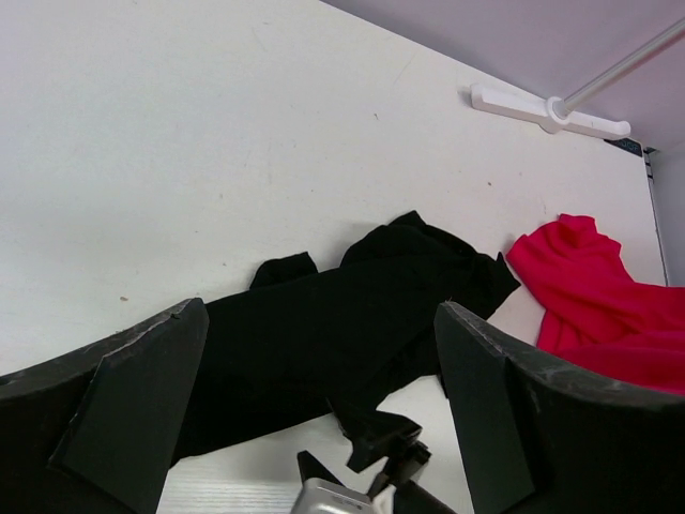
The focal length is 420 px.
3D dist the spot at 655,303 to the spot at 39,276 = 32.5in
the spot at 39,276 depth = 15.6in
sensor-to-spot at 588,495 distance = 2.5in
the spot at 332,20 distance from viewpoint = 24.5in
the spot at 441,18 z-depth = 25.4in
